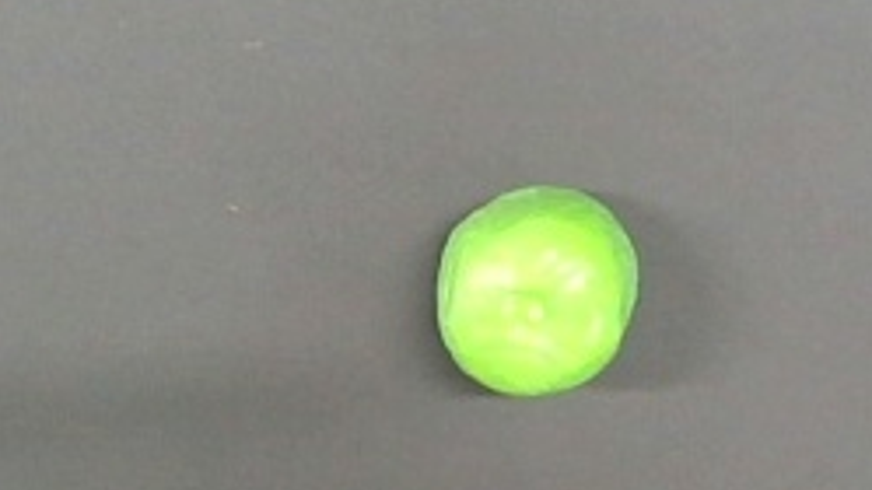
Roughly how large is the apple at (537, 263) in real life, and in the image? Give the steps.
Actual size ≈ 7.5 cm
Endpoints: (537, 187), (537, 397)
Size in pixels = 397 - 187 = 210 px
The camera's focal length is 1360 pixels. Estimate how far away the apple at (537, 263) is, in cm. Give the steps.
Distance from the camera = focal length · actual size / size in pixels = 1360 · 7.5 / 210 = 48.6 cm
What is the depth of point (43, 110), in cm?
51.9
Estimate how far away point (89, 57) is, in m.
0.515
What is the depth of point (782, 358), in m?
0.543
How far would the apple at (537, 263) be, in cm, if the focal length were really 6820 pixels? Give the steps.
Distance from the camera = focal length · actual size / size in pixels = 6820 · 7.5 / 210 = 243.6 cm
